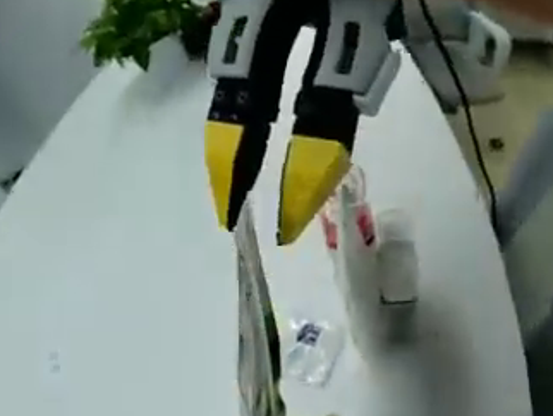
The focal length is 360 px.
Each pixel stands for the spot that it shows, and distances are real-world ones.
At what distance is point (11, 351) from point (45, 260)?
0.642 ft

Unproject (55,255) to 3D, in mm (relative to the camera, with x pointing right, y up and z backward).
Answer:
(-418, -74, -598)

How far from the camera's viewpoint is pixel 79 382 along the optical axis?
1.275 ft

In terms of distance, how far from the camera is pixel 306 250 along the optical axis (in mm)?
422

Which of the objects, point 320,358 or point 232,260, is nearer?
point 320,358

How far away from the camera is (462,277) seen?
1.115 ft

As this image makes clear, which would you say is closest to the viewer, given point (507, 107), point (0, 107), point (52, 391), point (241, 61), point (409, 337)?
point (241, 61)

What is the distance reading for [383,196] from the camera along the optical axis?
0.442m

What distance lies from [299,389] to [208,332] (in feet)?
0.420

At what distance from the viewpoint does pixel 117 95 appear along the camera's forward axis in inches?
42.73

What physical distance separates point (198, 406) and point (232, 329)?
0.094 m

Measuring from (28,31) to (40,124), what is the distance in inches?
31.51

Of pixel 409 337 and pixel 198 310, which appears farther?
pixel 198 310

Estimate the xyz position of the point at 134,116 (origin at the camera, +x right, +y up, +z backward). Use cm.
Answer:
(-36.0, 25.5, -88.8)

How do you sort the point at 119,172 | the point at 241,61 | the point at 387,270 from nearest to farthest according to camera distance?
the point at 241,61, the point at 387,270, the point at 119,172

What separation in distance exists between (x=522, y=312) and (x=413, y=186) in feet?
0.665

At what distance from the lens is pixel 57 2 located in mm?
1762

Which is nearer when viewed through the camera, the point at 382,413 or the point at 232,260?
the point at 382,413

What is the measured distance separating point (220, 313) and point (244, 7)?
0.331 meters

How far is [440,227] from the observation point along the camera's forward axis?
1.271ft

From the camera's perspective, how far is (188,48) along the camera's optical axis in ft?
3.257

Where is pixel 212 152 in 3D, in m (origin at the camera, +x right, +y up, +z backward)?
(-0.028, 0.025, -0.160)

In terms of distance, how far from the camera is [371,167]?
48.2 cm
